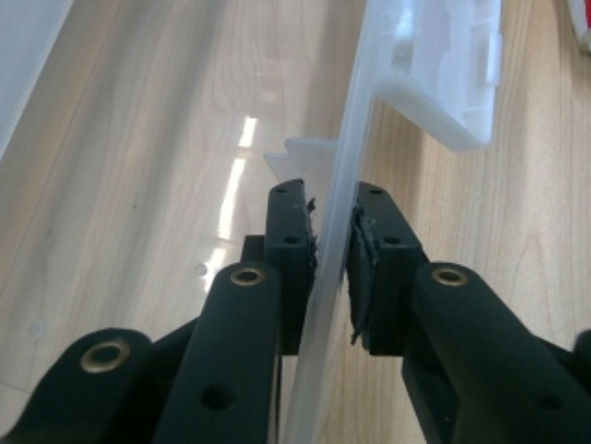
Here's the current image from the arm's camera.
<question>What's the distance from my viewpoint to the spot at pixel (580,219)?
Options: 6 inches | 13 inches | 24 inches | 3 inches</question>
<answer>6 inches</answer>
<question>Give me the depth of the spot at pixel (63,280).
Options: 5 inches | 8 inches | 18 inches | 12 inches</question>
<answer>8 inches</answer>
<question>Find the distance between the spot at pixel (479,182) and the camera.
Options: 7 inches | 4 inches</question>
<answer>7 inches</answer>
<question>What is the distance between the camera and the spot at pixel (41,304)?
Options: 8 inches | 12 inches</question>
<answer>8 inches</answer>
